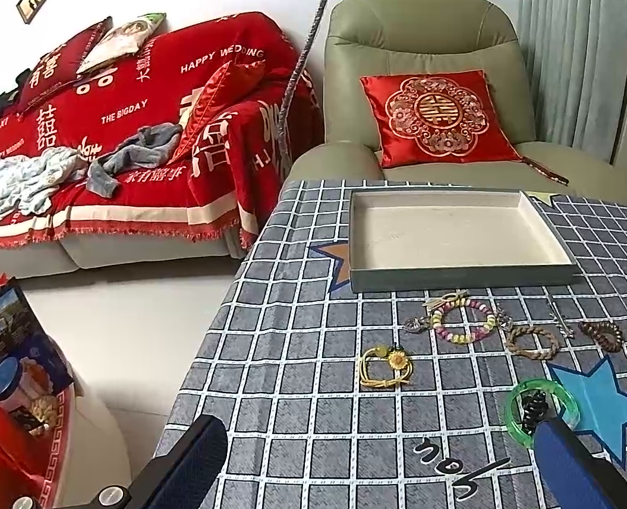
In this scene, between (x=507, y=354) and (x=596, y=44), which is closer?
(x=507, y=354)

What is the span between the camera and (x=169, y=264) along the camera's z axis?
152.1 centimetres

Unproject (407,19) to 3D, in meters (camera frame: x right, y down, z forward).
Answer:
(0.285, -0.861, 1.092)

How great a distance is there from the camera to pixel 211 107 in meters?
1.11

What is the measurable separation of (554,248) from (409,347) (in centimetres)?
27.1

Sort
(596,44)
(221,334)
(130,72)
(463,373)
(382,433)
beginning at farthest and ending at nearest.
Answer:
(130,72) > (596,44) > (221,334) > (463,373) > (382,433)

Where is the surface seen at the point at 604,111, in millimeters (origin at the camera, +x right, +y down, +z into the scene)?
(895, -520, 847)

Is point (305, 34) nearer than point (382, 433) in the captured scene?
No

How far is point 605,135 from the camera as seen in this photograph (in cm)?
88.6

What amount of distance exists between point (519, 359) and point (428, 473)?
158mm

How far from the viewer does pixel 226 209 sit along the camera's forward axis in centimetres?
108.1

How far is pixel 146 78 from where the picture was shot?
150.1 cm

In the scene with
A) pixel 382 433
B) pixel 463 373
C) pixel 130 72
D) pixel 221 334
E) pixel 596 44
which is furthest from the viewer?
pixel 130 72

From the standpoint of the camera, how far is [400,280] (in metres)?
0.41

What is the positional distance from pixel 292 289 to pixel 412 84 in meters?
0.88

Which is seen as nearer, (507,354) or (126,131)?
(507,354)

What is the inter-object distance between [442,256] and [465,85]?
84.6 cm

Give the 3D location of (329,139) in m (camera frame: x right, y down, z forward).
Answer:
(0.046, -0.413, 1.269)

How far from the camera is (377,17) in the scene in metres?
1.11

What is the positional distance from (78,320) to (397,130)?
4.686ft

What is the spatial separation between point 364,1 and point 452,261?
3.895 ft

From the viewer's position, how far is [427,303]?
0.40 metres

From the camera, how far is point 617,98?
798 mm
